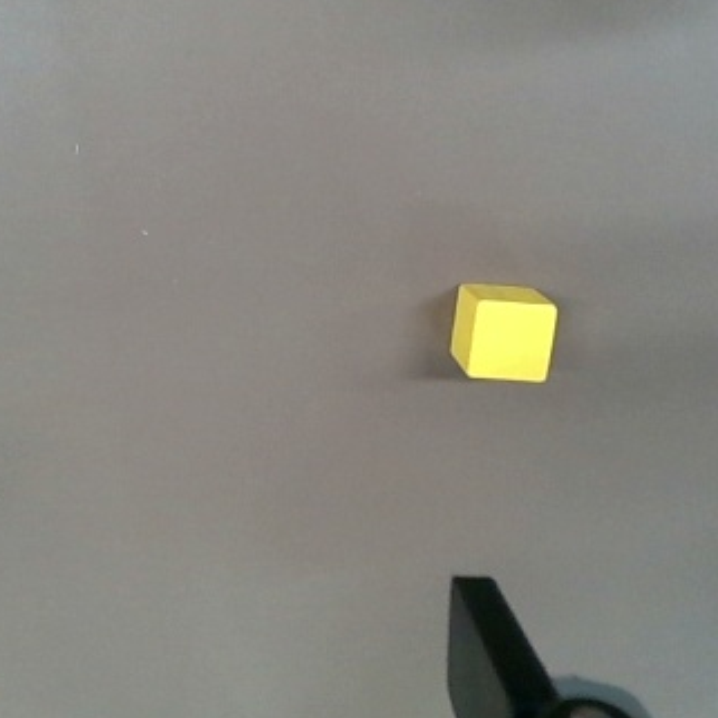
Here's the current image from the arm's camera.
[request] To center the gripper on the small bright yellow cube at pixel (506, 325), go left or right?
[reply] Right, that's it.
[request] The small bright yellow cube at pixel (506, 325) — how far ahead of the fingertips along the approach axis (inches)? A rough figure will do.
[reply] Roughly 13 inches.
